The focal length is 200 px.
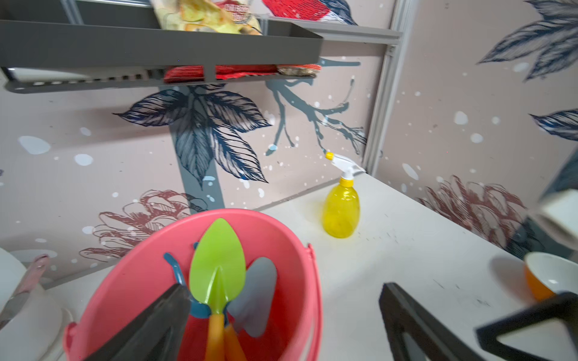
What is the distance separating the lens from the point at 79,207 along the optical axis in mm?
401

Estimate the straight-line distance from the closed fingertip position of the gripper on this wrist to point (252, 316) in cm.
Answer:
23.2

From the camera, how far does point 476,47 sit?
486mm

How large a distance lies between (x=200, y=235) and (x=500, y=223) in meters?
0.722

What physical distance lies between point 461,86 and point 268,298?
660mm

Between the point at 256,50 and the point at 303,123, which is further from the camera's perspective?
the point at 303,123

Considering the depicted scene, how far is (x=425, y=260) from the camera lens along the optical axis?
44.6 cm

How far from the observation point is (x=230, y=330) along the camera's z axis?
0.255 meters

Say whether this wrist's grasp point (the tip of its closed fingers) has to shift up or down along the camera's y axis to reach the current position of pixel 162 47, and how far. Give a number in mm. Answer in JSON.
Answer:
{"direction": "up", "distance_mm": 191}

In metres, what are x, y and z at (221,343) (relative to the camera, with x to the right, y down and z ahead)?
(-0.074, 0.182, 0.236)

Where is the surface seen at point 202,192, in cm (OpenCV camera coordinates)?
(-21.5, 3.9, 52.8)

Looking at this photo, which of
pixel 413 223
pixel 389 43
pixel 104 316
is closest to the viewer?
pixel 104 316

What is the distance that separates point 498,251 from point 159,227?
802mm

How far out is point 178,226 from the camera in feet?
0.867

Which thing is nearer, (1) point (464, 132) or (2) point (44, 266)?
(2) point (44, 266)

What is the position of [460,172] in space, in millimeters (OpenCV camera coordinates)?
(497, -10, 577)

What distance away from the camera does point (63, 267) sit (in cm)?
42.0

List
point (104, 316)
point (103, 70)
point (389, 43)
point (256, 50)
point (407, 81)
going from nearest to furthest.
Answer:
point (104, 316)
point (103, 70)
point (256, 50)
point (389, 43)
point (407, 81)

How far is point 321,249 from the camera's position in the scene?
46.5 centimetres

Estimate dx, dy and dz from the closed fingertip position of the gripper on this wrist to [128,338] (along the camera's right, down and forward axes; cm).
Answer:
(-4.9, -0.3, -3.2)

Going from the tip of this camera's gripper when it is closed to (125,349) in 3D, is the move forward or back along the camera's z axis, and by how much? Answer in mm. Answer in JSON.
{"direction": "back", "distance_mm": 35}

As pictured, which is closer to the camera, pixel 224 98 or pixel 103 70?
pixel 103 70

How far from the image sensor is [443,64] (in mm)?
549

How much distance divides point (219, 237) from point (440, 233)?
0.540 meters

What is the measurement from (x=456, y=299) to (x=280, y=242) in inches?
14.33

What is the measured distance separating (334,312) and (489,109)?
1.884 ft

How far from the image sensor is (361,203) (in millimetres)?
612
